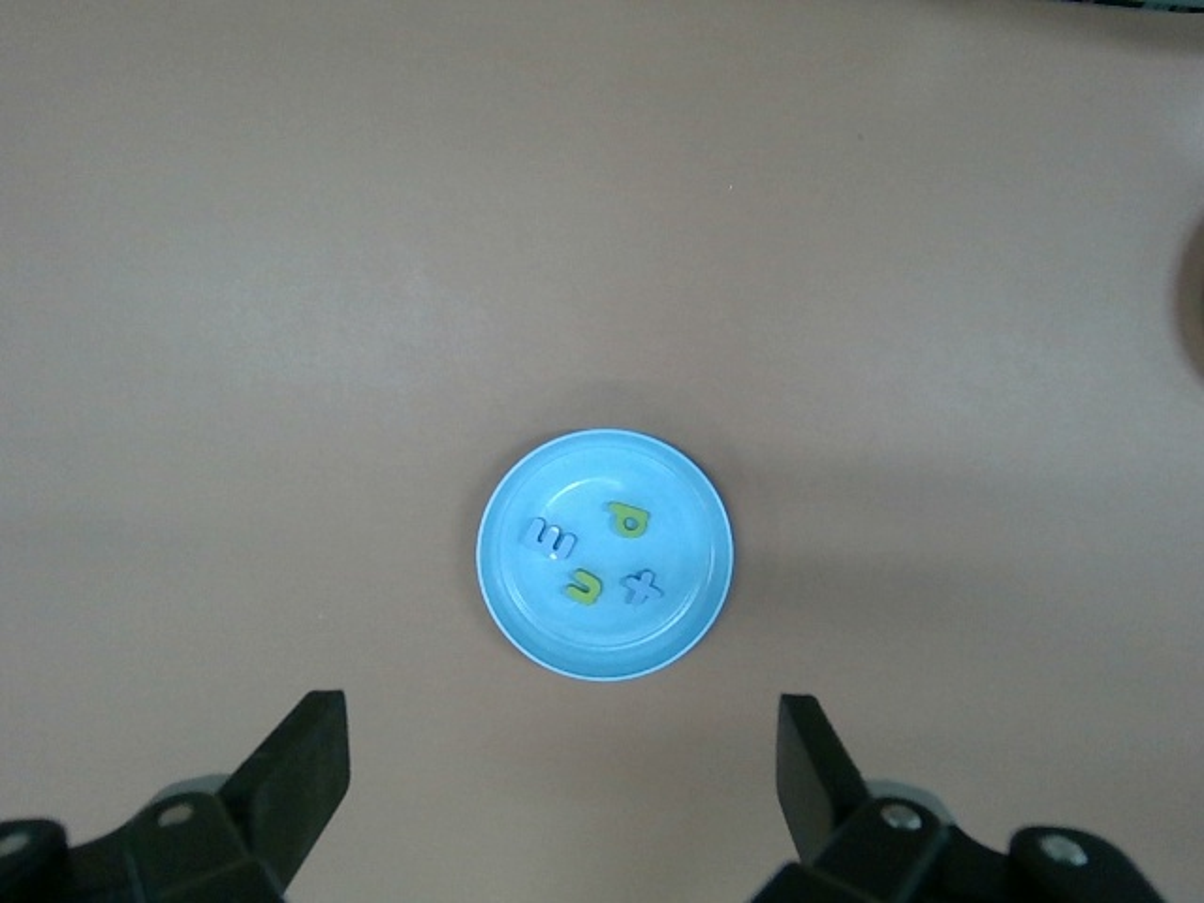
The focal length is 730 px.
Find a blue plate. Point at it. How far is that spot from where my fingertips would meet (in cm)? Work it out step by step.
Where the fingertips would meet: at (562, 735), depth ~ 16.4 cm
Blue plate: at (604, 544), depth ~ 58.9 cm
Forward = object depth - fingertip depth = 58.9 - 16.4 = 42.5 cm
Right of the fingertips ~ 0.8 cm
Down from the fingertips ~ 0.6 cm
Total distance = sqrt(forward**2 + right**2 + down**2) = sqrt(42.5**2 + 0.8**2 + 0.6**2) = 42.5 cm
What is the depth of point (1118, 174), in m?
0.579
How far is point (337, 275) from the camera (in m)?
0.569
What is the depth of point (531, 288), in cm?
57.5
